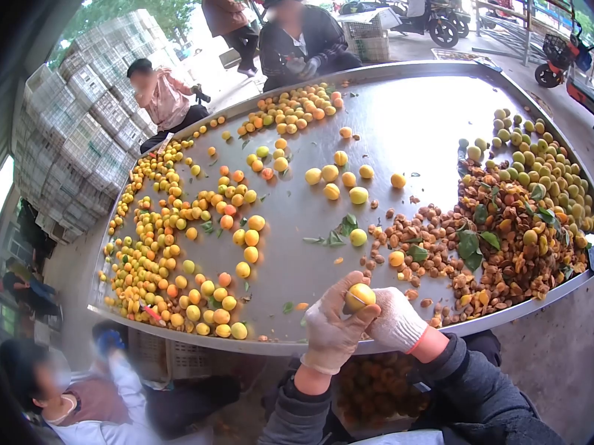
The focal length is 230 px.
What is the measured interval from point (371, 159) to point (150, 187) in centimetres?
105.7

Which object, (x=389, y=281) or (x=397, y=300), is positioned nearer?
(x=397, y=300)

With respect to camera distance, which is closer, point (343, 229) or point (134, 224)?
point (343, 229)

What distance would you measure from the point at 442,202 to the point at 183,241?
77.5cm

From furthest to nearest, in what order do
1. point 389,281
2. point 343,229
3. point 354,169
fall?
1. point 354,169
2. point 343,229
3. point 389,281

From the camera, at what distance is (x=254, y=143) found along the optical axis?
0.833 metres

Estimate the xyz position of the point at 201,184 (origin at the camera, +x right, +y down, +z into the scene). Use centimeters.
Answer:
(-37.8, -15.1, 83.6)

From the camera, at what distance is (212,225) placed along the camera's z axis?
69.0 centimetres

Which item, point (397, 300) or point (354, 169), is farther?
point (354, 169)

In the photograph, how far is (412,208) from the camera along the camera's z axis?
0.489 meters

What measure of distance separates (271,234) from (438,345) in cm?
46.3

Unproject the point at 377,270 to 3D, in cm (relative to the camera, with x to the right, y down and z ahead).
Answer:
(17.0, 10.3, 45.9)

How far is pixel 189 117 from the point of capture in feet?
4.608

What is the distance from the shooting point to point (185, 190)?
0.845 metres

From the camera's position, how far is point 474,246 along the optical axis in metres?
0.381

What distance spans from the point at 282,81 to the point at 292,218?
0.741 m

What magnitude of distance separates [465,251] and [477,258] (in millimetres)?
32

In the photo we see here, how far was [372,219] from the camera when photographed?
20.36 inches

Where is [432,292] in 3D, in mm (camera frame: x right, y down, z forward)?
(273, 143, 390)

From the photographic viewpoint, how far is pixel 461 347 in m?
0.223

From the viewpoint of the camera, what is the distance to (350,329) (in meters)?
0.248

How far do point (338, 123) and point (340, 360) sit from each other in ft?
2.358

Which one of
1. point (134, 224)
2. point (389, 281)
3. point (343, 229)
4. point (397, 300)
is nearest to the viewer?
point (397, 300)
